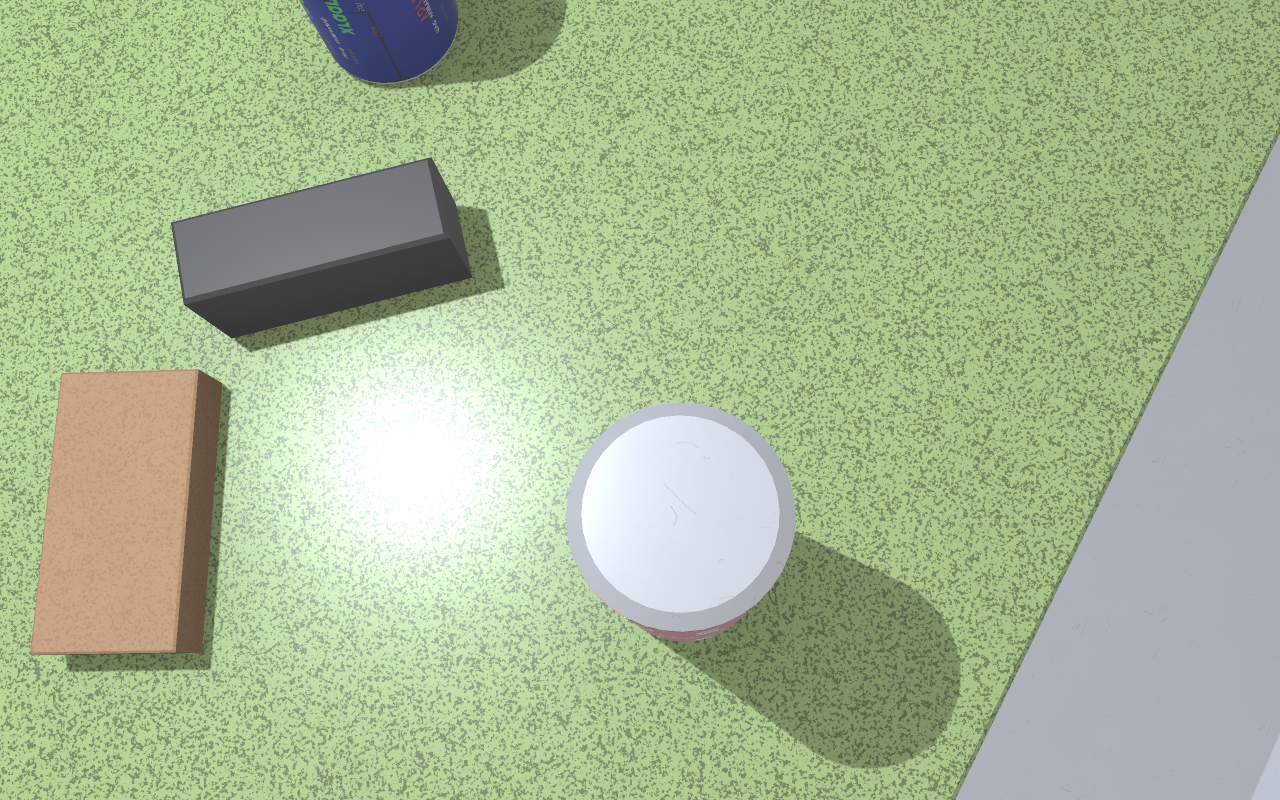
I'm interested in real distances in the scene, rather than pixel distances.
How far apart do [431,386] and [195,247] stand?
9.2 cm

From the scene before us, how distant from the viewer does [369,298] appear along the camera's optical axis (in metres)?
0.400

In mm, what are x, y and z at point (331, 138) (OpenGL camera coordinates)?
(-119, 101, -423)

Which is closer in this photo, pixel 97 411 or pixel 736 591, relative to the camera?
pixel 736 591

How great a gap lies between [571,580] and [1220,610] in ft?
2.664

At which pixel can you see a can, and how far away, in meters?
[681, 519], 0.248 meters

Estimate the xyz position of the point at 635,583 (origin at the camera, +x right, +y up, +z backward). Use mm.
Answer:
(-1, -41, -245)

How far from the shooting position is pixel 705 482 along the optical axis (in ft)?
0.820

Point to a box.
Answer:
[128,514]

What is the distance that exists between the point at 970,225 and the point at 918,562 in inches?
4.95

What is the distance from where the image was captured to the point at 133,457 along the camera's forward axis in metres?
0.375

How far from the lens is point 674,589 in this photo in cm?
24.5

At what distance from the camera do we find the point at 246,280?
36.6 cm

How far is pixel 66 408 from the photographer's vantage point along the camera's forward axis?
1.247 ft

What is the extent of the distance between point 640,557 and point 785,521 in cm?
3.4

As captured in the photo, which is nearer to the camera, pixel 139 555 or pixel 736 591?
pixel 736 591

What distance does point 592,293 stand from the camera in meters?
0.403

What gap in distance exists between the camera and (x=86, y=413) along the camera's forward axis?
14.93 inches

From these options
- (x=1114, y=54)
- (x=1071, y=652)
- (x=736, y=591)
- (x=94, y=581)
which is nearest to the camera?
(x=736, y=591)
